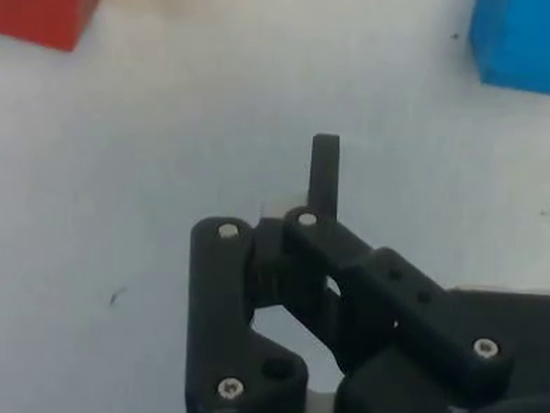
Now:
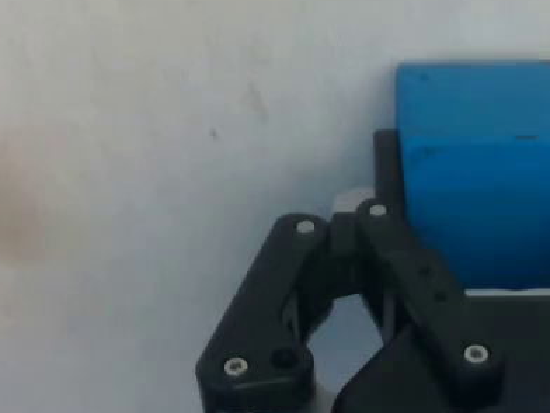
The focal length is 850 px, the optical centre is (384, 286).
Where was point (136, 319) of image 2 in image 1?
[244, 92]
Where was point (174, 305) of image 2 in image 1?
[278, 85]
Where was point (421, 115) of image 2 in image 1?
out of view
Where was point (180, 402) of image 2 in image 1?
[256, 177]
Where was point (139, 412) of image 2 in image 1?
[221, 180]
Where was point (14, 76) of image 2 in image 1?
out of view
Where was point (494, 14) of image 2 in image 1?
out of view
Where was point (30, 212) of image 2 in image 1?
out of view
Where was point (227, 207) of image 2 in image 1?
[345, 4]
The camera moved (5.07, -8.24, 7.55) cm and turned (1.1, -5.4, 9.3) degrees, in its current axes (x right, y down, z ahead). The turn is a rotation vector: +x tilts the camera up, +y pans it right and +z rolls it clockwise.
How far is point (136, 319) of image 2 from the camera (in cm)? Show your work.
Same point in image 1: (244, 92)
Lens distortion: small
Corrected for the turn = (244, 92) rotated by (-1.1, 5.4, -9.3) degrees = (298, 130)
Disparity in y = 130 - 319 = -189 px
Pixels from centre = 130 - 286 = -156 px
Depth = (focal length × move down - pixels from centre × move ahead) / disparity = (850 × (-8.24) - (-156) × 7.55) / (-189) = (-7004 - (-1177.8)) / (-189) = -5826.2 / (-189) = 30.8 cm
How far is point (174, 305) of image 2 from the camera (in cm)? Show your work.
Same point in image 1: (278, 85)
Lens distortion: small
Corrected for the turn = (278, 85) rotated by (-1.1, 5.4, -9.3) degrees = (329, 117)
Disparity in y = 117 - 305 = -188 px
Pixels from centre = 117 - 286 = -169 px
Depth = (focal length × move down - pixels from centre × move ahead) / disparity = (850 × (-8.24) - (-169) × 7.55) / (-188) = (-7004 - (-1275.95)) / (-188) = -5728.05 / (-188) = 30.5 cm
